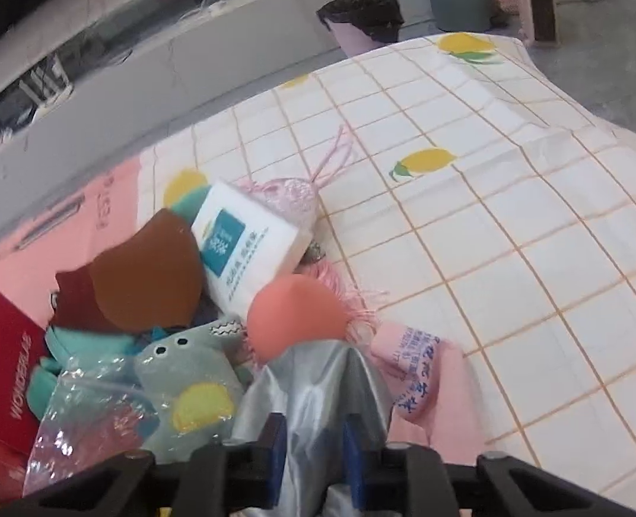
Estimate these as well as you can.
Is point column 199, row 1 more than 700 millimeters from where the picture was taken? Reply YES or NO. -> YES
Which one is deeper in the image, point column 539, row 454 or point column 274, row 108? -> point column 274, row 108
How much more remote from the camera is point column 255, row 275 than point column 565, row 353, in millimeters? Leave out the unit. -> 65
